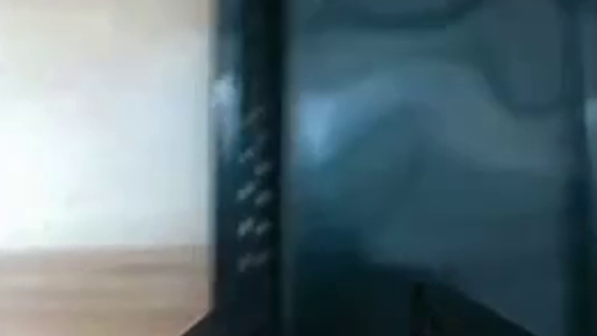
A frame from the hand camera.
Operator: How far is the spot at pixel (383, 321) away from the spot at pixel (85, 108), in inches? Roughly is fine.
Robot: roughly 4 in
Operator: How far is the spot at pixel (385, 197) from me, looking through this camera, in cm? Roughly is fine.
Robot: roughly 20 cm
